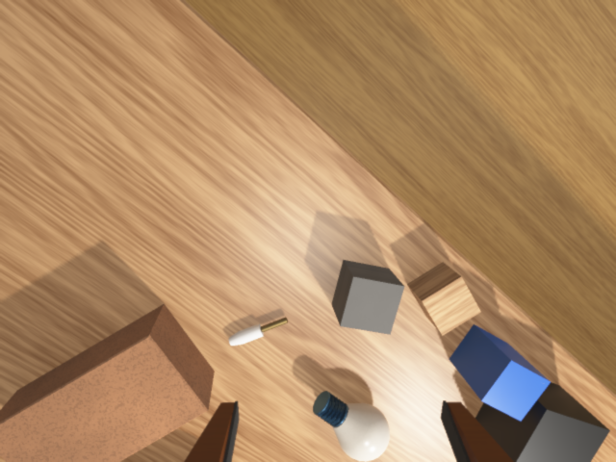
how far away is the cube at (x=367, y=297) from the box at (x=110, y=397)
A. 24.8cm
B. 15.3cm
=> B
Can you tell how far pixel (x=199, y=195) is from the camera?
A. 57.5cm
B. 26.6cm
C. 124.1cm
=> B
Tell me the distance from the viewpoint to the plug at (x=254, y=332).
A. 53.3cm
B. 188.3cm
C. 100.2cm
D. 28.4cm
=> D
